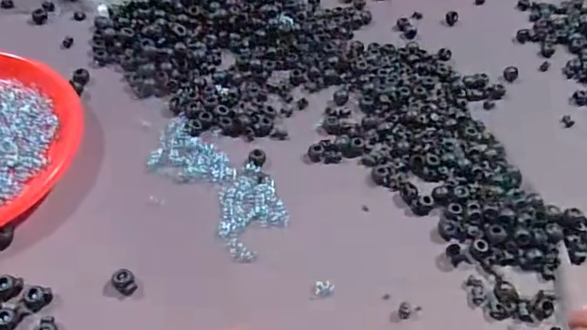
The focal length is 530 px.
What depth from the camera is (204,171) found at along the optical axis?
0.455 m

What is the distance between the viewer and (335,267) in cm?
41.0

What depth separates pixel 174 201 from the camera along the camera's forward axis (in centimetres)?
43.5

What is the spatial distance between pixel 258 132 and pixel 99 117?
145mm

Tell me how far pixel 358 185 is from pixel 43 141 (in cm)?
27.6

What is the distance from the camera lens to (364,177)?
46.6 cm

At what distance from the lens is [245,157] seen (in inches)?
18.48

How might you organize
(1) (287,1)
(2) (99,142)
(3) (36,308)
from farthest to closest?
(1) (287,1) → (2) (99,142) → (3) (36,308)

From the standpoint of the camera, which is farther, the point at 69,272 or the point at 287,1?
the point at 287,1

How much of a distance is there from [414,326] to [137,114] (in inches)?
11.93

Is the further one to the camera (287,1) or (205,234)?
(287,1)

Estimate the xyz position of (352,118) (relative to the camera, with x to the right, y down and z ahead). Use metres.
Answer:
(0.057, -0.045, 0.508)

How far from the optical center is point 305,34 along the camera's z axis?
0.566 metres

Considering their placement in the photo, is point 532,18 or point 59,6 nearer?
point 59,6

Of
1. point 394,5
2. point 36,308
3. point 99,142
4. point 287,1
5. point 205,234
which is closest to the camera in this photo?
point 36,308

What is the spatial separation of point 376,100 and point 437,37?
159 mm

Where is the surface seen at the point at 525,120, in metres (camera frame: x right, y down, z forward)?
(0.274, -0.053, 0.622)

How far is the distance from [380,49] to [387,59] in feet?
0.058

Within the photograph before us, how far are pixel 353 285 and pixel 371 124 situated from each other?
0.167 meters

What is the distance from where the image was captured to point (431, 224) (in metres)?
0.440

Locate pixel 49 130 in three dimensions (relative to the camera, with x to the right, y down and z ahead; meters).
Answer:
(-0.214, -0.030, 0.462)

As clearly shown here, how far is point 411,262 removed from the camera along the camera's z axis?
1.378 feet

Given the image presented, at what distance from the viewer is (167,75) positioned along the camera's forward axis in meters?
0.518
